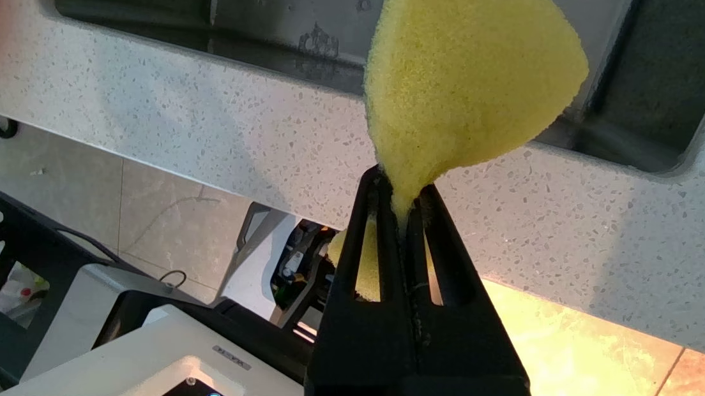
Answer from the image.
### Distance of point (304, 56) from the lens, in meters?
~0.490 m.

### Does the gap between the lens and point (345, 13) exceed 0.31 m?
Yes.

### Please tell me the depth of point (235, 274) as seen from the camera. Give it in meters.
~1.161 m.

### how far away is point (264, 347) from the camera in this shot
Give it in meters.
~0.449 m.

### whether point (698, 296) is farther from the viewer than point (410, 148)
Yes.

### From point (698, 296), how far is point (345, 13), in meters?
~0.441 m.

